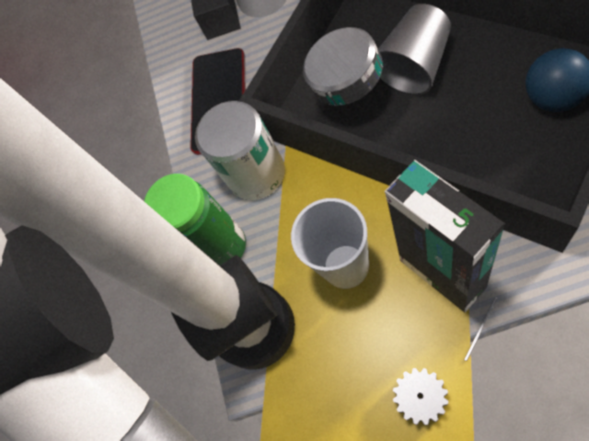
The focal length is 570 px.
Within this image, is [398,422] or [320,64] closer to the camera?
[398,422]

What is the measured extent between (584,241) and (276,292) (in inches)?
12.69

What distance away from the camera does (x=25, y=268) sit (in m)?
0.24

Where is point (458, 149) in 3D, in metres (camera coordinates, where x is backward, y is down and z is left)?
(-0.649, -0.081, -0.187)

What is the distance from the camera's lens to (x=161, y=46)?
0.82 meters

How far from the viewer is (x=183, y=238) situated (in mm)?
412

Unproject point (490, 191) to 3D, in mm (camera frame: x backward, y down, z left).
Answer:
(-548, -28, -189)

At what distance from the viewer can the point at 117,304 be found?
1.44 metres

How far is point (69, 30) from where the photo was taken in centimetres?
184.3

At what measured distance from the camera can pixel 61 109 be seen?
1.73 metres

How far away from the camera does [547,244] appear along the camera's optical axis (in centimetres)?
58.4

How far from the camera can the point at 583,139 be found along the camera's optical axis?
0.62 m

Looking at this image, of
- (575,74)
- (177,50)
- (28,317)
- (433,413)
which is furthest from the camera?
(177,50)

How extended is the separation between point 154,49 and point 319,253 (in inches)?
16.42

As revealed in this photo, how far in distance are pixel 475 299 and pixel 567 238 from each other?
0.10 m

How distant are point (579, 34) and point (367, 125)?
25.9cm
